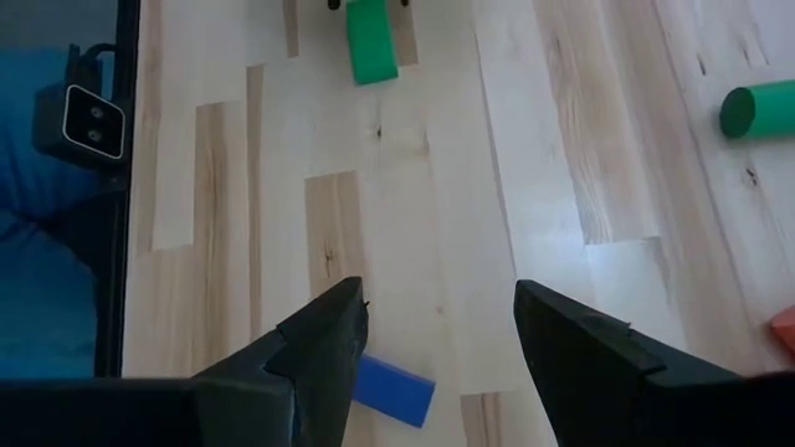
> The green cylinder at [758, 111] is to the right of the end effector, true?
Yes
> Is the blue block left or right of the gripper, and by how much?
Left 0.7 in
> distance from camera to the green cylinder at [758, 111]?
~8.6 in
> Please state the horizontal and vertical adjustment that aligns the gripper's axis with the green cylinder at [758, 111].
Right 7.2 in / up 1.5 in
